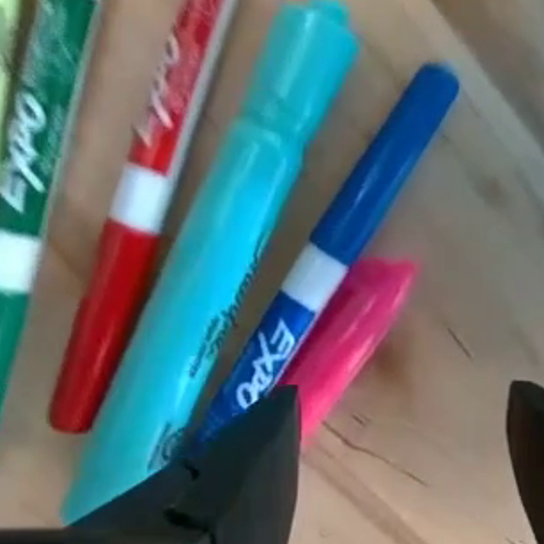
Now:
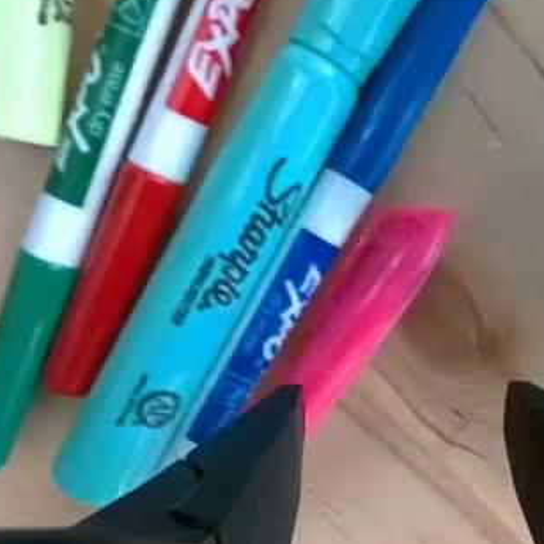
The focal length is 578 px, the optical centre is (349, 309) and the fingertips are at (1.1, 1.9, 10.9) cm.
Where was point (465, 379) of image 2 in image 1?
[365, 390]
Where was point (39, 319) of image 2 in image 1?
out of view
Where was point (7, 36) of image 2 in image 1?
out of view
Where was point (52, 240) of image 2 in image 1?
[2, 268]
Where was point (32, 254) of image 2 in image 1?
out of view
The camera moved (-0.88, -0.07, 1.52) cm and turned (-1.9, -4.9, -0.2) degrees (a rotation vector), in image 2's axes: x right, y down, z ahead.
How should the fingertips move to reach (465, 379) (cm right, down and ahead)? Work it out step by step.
Match in image 1: (365, 390)
Lens distortion: small
Without the rotation = (365, 390) rotated by (1.9, 4.9, 0.2) degrees = (414, 371)
Disparity in x = 414 − 465 = -51 px
Pixels from centre = 414 − 349 = 65 px
Depth = (focal length × move right − pixels from centre × move ahead) ÷ disparity = (578 × (-0.88) − 65 × 1.52) ÷ (-51) = (-508.64 − 98.8) ÷ (-51) = -607.44 ÷ (-51) = 11.9 cm
Right of the camera = (x − centre x) × depth ÷ focal length = (465 − 349) × 11.9 ÷ 578 = 2.4 cm
Down from the camera = (y − centre y) × depth ÷ focal length = (379 − 309) × 11.9 ÷ 578 = 1.4 cm
Offset = (right, down, depth) − fingertips = (2.4, 1.4, 11.9) − (1.1, 1.9, 10.9) = (1.3, -0.5, 1.0) cm
Between the fingers? maybe
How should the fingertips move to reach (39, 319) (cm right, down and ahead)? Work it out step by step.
Match in image 1: out of view, so can't triangulate
Estimated depth ≈ 10.7 cm
Right of the camera = (x − centre x) × depth ÷ focal length = (39 − 349) × 10.7 ÷ 578 = -5.7 cm
Down from the camera = (y − centre y) × depth ÷ focal length = (319 − 309) × 10.7 ÷ 578 = 0.2 cm
Offset = (right, down, depth) − fingertips = (-5.7, 0.2, 10.7) − (1.1, 1.9, 10.9) = (-6.8, -1.7, -0.2) cm
Between the fingers? no
